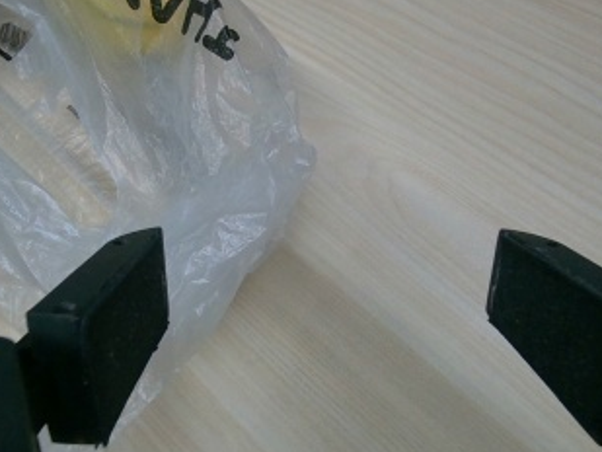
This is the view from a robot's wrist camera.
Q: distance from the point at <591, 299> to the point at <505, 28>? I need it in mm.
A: 251 millimeters
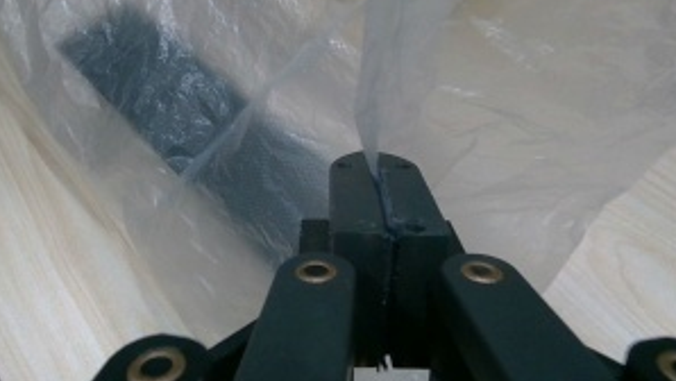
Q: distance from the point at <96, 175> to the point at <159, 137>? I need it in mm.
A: 43 millimeters
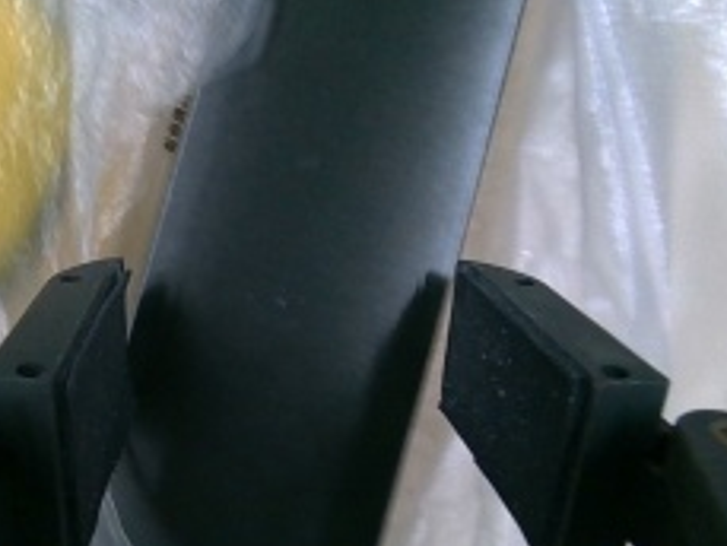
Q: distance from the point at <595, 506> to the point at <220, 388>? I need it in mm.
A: 50 millimeters
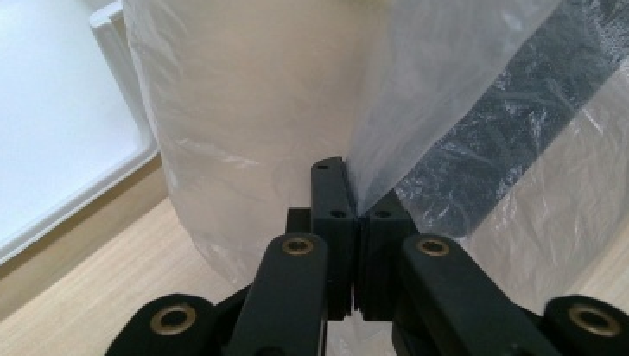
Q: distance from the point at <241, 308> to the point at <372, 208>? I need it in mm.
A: 38 millimeters
